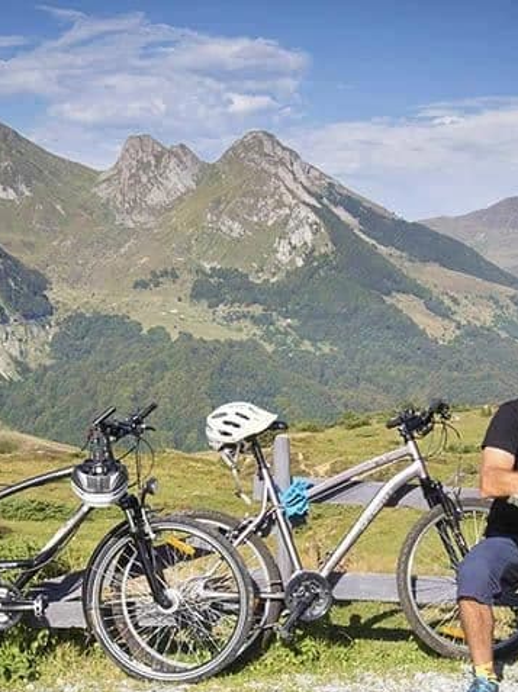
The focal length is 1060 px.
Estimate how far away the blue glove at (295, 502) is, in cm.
750.0
